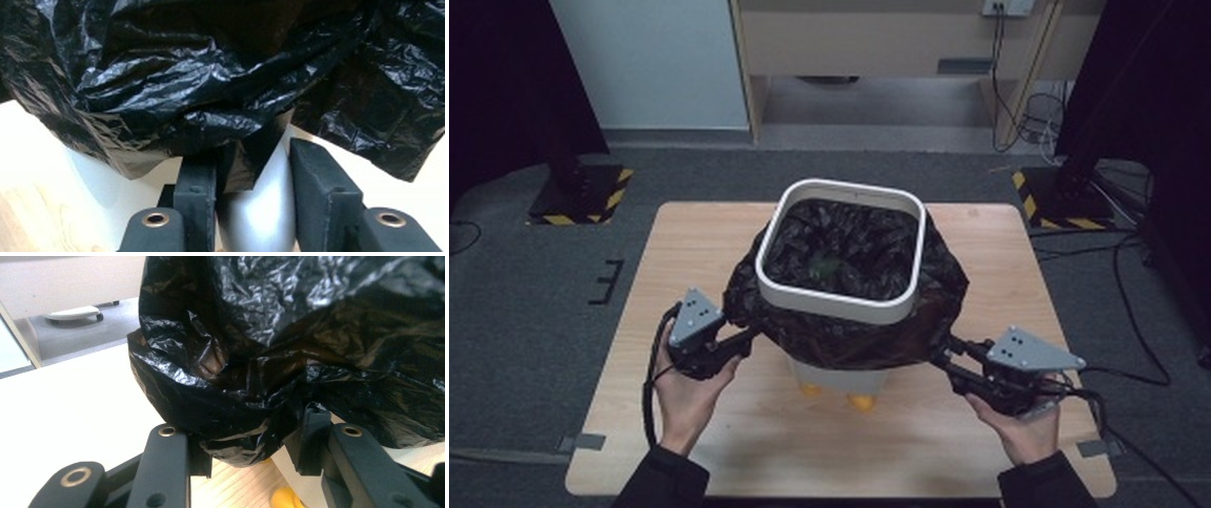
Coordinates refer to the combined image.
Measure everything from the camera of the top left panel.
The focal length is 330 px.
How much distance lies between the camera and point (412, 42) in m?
0.10

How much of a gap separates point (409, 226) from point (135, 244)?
0.05m

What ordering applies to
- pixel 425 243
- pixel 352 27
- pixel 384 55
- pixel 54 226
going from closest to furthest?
pixel 425 243 → pixel 352 27 → pixel 384 55 → pixel 54 226

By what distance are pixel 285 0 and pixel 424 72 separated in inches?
1.99

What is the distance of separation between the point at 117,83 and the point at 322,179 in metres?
0.05

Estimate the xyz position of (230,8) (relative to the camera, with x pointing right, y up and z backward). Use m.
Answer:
(0.002, 0.029, -0.085)

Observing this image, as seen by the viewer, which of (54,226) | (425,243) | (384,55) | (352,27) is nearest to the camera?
(425,243)

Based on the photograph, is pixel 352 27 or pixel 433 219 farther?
pixel 433 219

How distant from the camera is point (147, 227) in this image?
6.6 cm

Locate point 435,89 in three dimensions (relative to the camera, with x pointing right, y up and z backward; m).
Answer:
(0.064, 0.011, -0.101)

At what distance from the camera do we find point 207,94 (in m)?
0.07

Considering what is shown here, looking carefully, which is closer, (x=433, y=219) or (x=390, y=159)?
(x=390, y=159)

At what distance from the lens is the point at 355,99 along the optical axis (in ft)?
0.38

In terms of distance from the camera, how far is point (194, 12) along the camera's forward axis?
0.227ft

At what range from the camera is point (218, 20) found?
79mm

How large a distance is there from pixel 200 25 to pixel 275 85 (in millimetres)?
21

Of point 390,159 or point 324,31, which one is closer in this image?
point 324,31

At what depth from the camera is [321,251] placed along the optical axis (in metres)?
0.08

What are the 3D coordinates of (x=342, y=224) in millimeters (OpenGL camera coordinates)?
(28, -23, -75)

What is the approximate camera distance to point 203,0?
0.08 metres

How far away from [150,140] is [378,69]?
75 mm

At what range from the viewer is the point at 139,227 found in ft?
0.22

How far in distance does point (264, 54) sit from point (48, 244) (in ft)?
1.00
